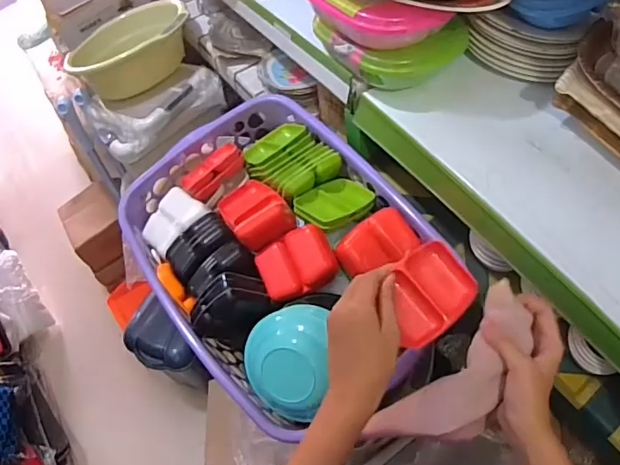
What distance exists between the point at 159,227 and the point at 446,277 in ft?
1.46

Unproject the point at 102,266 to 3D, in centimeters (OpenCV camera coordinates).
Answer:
(-66.6, 11.4, 160.5)

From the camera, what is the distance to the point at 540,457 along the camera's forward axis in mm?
404

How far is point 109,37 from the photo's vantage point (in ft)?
3.17

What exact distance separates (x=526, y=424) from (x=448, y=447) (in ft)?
1.16

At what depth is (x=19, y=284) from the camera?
157.6 cm

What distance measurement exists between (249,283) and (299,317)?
0.250 feet

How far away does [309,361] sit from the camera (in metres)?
0.60

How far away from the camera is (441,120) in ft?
2.11

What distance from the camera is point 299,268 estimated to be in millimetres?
658

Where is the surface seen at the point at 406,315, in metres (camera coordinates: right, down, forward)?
(0.092, 0.080, 0.501)

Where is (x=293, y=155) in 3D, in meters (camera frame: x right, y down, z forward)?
(-0.024, -0.108, 0.740)

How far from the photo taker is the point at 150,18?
953 mm

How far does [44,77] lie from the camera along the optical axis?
5.208ft

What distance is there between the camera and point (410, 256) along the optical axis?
1.658ft
